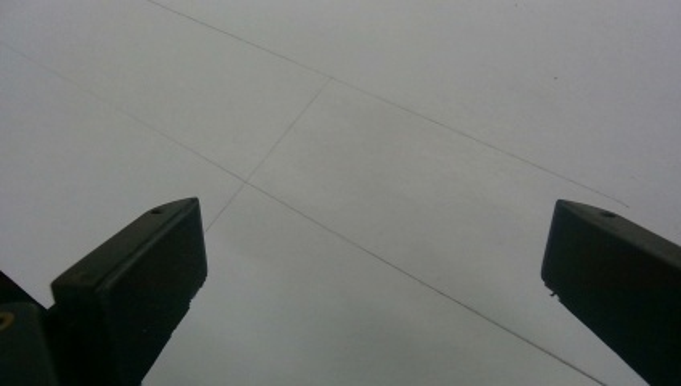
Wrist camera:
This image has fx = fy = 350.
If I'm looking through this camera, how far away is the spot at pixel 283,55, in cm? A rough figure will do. 25 centimeters.
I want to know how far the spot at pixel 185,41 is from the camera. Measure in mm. 260 millimeters.
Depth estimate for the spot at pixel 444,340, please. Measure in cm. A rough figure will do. 16 centimeters.
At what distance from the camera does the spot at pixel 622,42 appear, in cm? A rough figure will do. 24 centimeters.
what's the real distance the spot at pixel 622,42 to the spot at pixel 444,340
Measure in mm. 239 millimeters.
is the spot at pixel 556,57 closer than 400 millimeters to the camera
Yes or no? Yes.
